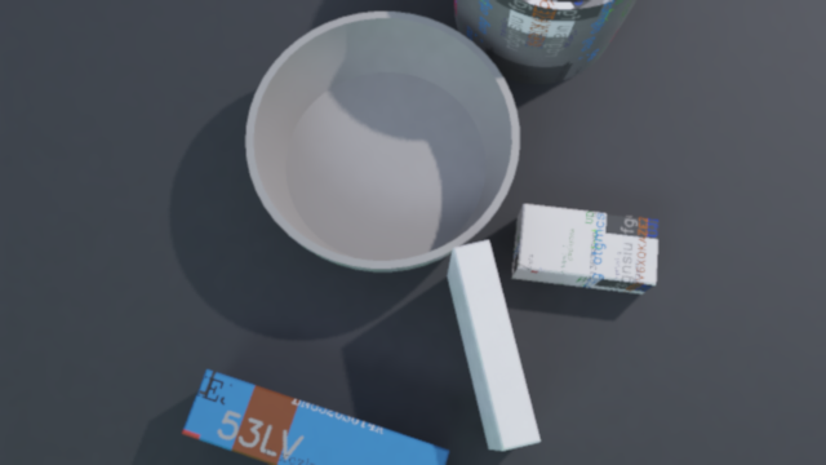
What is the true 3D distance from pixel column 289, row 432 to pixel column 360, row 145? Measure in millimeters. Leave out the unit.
136
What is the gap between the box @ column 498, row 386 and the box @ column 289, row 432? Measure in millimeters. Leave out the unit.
18
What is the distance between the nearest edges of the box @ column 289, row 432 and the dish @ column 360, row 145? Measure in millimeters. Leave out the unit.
57
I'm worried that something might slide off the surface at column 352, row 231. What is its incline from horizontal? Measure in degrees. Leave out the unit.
0
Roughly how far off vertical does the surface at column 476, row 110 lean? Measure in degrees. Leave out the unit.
17
